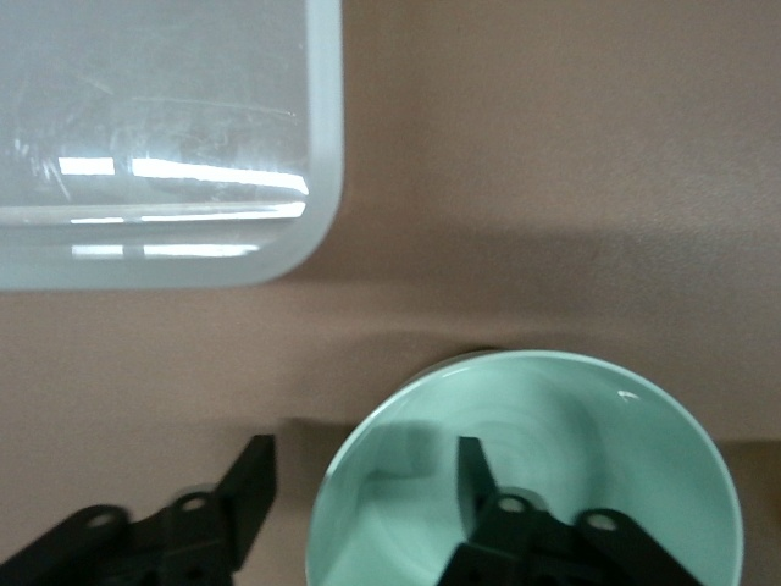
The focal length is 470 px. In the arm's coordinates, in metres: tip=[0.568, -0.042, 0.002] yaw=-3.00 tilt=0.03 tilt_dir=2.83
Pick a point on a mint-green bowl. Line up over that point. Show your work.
Mint-green bowl: pixel (586, 451)
Spot straight below the gripper: (364, 477)
Gap right in the picture: about 0.079 m
Gap up in the picture: about 0.005 m
Picture right, in the arm's axes = (cos(yaw), sin(yaw)) = (cos(-3.00), sin(-3.00)) = (-0.990, -0.141)
Picture up, in the arm's axes = (-sin(yaw), cos(yaw)) = (0.141, -0.990)
Move = gap right * picture right + gap up * picture up = 0.079 * (-0.990, -0.141) + 0.005 * (0.141, -0.990) = (-0.078, -0.016) m
Goal = tip + move = (0.568, -0.042) + (-0.078, -0.016) = (0.490, -0.058) m
Distance to move = sqrt((-0.078)^2 + (-0.016)^2) = 0.080 m
Lined up before the move (within 0.02 m)? 0.080 >= 0.02, so no
